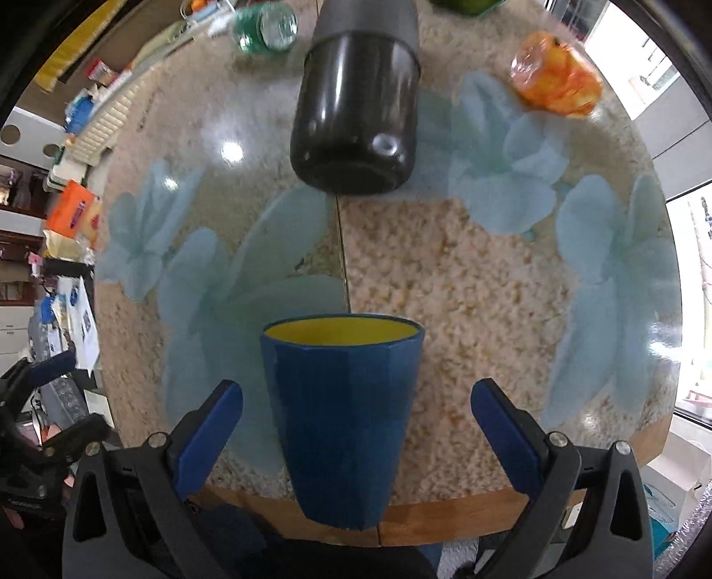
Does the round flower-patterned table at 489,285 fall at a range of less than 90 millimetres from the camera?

no

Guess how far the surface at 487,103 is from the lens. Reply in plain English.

The surface at 487,103 appears at a camera distance of 151 millimetres.

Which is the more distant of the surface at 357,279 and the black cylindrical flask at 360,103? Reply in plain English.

As for the surface at 357,279 and the black cylindrical flask at 360,103, the farther away is the surface at 357,279.

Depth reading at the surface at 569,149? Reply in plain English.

Measured from the camera, the surface at 569,149 is 141 millimetres away.

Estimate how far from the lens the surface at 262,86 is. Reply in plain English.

The picture puts the surface at 262,86 at a depth of 182 millimetres.

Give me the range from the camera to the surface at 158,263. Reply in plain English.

Measured from the camera, the surface at 158,263 is 197 millimetres away.

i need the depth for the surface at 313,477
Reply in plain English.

The distance from the camera to the surface at 313,477 is 108 millimetres.

